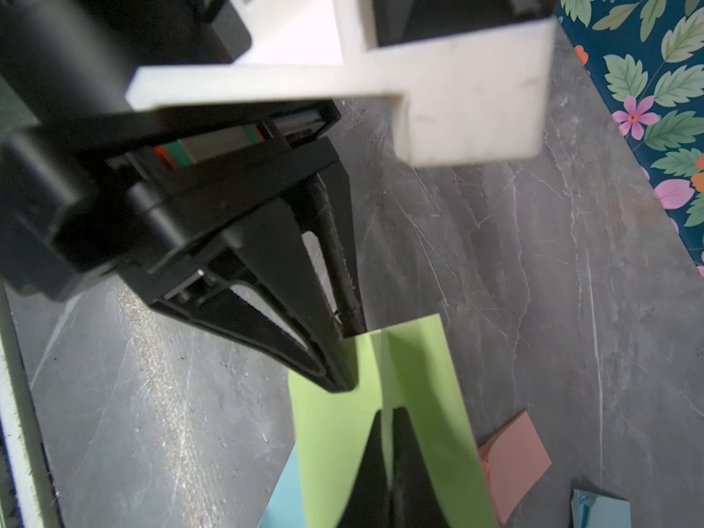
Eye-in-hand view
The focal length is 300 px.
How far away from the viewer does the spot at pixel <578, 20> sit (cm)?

42.7

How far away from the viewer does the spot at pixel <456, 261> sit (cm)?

31.3

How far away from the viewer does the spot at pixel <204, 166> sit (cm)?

8.0

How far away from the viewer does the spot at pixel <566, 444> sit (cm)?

28.6

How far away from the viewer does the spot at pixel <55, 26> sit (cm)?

6.9

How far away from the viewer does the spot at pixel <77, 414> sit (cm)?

23.9

